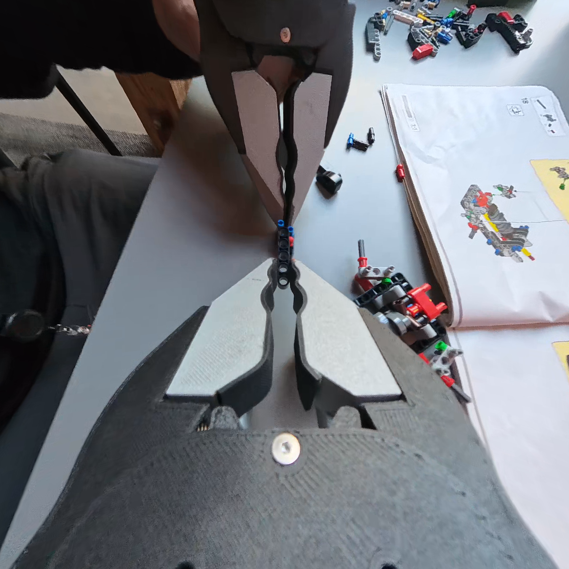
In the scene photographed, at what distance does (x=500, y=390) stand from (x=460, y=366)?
30mm

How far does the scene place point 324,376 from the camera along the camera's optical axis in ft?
0.225

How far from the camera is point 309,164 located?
168 mm

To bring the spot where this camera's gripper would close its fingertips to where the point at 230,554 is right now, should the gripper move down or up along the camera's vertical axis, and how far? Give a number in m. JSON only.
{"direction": "down", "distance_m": 0.056}

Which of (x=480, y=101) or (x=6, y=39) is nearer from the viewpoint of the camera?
(x=6, y=39)

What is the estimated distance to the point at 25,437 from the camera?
0.767 feet

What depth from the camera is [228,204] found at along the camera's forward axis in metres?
0.209

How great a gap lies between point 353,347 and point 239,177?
0.195 m

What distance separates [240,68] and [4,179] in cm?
39.5

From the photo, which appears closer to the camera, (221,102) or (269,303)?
(269,303)

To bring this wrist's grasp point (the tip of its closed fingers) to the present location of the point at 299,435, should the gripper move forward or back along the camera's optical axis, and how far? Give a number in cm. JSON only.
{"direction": "back", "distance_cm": 10.1}

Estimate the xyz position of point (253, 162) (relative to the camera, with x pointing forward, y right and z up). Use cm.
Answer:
(15.7, -2.1, 8.0)

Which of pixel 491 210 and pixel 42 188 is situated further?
pixel 42 188

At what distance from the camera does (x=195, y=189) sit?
21.2cm

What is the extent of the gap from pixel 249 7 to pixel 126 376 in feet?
0.737

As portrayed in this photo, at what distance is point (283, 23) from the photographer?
12.6 cm

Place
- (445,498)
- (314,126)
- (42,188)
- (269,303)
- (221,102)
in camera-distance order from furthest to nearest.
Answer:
1. (42,188)
2. (314,126)
3. (221,102)
4. (269,303)
5. (445,498)

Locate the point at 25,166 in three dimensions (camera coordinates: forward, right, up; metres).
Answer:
(0.343, -0.372, 0.170)

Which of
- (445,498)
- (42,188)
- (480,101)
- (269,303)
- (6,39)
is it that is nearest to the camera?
(445,498)

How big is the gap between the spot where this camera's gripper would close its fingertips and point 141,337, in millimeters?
116

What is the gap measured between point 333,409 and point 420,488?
2.7cm

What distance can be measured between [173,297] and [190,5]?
18.8 cm

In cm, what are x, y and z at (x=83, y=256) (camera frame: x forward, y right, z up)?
(30.7, -25.8, 3.6)

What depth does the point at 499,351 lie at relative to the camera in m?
0.175

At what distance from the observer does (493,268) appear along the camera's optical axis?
18.7cm

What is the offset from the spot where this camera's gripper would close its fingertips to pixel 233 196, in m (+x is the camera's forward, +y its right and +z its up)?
(0.059, -0.045, 0.064)

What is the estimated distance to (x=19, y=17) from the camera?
190mm
